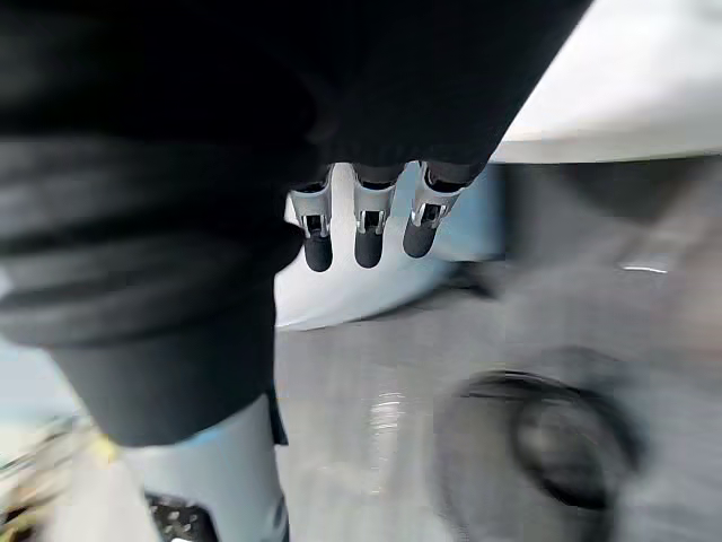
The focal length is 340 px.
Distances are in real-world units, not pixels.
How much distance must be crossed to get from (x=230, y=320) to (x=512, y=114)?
7.1 centimetres

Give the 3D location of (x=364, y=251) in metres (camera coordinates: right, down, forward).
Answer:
(0.006, -0.016, 0.164)

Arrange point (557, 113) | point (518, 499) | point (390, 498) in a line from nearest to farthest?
1. point (557, 113)
2. point (518, 499)
3. point (390, 498)

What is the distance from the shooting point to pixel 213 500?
69 mm

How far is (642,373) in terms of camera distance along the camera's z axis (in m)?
0.479

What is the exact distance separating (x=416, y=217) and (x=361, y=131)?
86 millimetres

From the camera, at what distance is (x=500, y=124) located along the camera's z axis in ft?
0.242

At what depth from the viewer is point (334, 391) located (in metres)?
1.017

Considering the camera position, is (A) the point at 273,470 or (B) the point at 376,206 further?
(B) the point at 376,206

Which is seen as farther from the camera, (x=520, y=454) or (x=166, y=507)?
(x=520, y=454)

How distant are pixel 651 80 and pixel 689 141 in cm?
2.5

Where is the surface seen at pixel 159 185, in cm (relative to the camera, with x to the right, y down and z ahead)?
(-2.7, -1.4, 4.7)

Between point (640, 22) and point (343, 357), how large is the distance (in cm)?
98.3

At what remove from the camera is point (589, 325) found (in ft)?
1.775

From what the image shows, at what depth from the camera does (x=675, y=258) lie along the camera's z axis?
473 millimetres

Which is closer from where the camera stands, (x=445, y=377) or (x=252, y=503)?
(x=252, y=503)

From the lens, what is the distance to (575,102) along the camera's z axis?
3.88 inches

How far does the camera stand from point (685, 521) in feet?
1.345

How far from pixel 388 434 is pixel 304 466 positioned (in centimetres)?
39.6

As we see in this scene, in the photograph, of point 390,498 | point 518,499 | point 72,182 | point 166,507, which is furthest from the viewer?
point 390,498

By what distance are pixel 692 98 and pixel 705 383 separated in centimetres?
52.7

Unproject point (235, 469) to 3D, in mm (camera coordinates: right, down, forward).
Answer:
(-24, 38, 70)

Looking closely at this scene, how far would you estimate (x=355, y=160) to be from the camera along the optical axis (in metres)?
0.074
